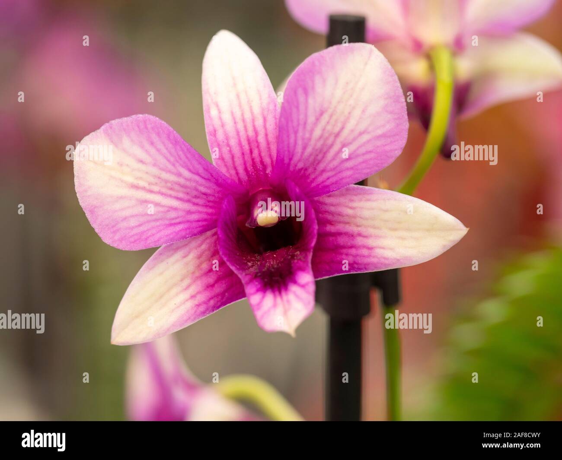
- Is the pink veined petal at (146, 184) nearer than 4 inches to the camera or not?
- no
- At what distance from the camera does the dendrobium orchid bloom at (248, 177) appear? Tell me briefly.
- Maybe 5.8 inches.
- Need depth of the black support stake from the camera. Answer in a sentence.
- That's 6.5 inches.
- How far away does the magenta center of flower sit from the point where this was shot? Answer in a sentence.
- The magenta center of flower sits about 5.6 inches away.
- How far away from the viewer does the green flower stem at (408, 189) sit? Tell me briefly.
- Looks like 6.0 inches.
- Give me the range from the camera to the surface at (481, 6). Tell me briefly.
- 6.5 inches.
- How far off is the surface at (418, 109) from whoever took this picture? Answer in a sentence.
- The depth is 6.7 inches.
